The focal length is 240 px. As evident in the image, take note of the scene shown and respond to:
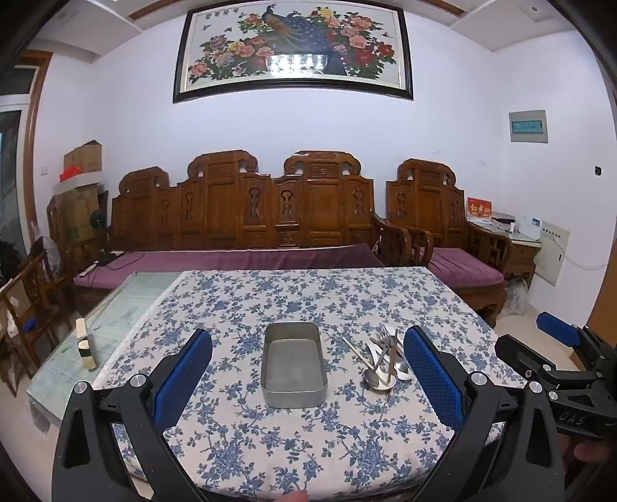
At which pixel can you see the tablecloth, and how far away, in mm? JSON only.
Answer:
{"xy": [270, 302], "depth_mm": 736}

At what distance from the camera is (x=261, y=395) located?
40.8 cm

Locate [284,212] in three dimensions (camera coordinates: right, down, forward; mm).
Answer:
(-158, -336, 1550)

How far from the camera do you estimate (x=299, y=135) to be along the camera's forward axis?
1.46m

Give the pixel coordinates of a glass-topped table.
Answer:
[126, 305]

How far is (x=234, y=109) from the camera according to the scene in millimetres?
1361

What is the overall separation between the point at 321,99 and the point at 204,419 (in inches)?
70.07

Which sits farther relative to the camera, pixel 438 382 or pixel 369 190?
pixel 369 190

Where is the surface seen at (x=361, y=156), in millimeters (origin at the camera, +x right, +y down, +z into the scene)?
(376, -740, 1517)

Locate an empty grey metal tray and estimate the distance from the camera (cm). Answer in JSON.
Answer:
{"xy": [293, 394], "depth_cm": 36.5}

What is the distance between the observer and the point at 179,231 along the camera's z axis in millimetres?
1526

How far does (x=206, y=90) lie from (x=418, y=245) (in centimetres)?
177.0

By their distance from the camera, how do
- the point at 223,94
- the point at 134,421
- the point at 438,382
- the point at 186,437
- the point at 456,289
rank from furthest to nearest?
the point at 223,94, the point at 456,289, the point at 186,437, the point at 438,382, the point at 134,421

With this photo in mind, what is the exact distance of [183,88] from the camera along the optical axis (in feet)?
4.08

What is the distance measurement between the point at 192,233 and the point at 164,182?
0.47 m

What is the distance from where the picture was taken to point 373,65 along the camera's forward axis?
1243 millimetres

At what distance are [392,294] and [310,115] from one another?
131.6cm

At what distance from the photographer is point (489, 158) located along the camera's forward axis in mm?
1471

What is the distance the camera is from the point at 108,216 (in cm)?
150.4

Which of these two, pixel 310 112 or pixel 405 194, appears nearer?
pixel 310 112
